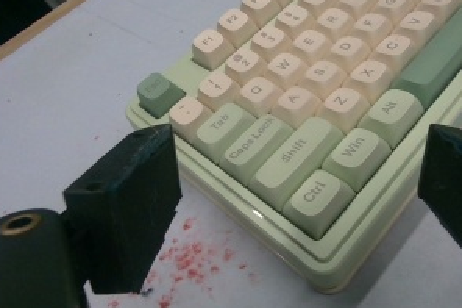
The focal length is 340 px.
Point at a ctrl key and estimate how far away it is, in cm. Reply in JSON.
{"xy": [320, 200], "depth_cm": 11.9}
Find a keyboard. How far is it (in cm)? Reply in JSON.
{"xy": [308, 89], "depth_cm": 15.2}
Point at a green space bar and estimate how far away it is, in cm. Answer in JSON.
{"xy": [433, 69], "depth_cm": 14.0}
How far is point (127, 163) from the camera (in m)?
0.08
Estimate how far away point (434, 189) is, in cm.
9.7
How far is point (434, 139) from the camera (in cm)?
9.6
